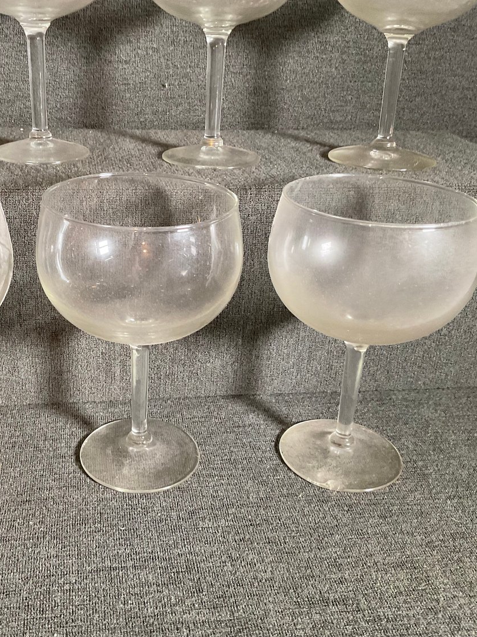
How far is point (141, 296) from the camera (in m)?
0.365
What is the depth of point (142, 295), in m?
0.365
